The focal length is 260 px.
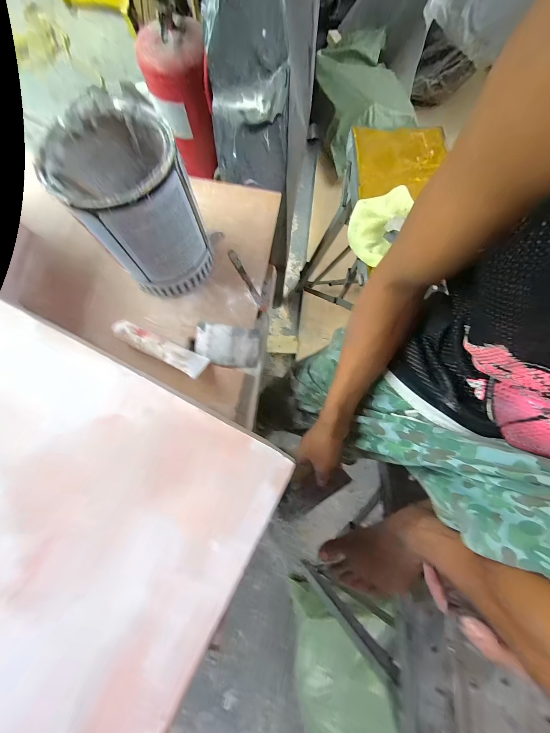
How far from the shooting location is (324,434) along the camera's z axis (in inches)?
15.74

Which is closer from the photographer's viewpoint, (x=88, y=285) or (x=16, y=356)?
(x=16, y=356)

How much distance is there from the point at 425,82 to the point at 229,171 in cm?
163.2

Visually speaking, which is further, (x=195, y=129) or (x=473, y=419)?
(x=195, y=129)

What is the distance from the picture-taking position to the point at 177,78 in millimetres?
952

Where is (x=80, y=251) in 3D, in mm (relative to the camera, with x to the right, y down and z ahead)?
(-368, -219, 495)

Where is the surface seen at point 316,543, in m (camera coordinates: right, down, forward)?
(0.165, 0.698, 1.052)

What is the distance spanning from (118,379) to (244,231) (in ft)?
1.295

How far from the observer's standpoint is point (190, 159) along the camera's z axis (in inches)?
48.52

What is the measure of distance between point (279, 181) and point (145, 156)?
50.8 centimetres

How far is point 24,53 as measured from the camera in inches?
62.47

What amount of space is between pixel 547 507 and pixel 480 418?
11.2cm

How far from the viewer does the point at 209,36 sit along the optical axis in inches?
24.29

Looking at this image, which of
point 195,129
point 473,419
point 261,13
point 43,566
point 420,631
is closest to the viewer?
point 43,566

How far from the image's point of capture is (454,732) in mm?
402

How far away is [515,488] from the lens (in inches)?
9.35

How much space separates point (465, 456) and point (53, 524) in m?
0.431

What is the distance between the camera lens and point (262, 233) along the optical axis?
1.805 ft

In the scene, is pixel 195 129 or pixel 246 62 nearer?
pixel 246 62

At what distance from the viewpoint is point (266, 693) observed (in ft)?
3.133

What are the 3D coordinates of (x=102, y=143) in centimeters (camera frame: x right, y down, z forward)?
(-24.1, -31.4, 36.3)

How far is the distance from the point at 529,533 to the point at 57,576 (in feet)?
1.360

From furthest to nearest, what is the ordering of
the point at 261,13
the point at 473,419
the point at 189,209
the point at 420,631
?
the point at 261,13 → the point at 420,631 → the point at 189,209 → the point at 473,419
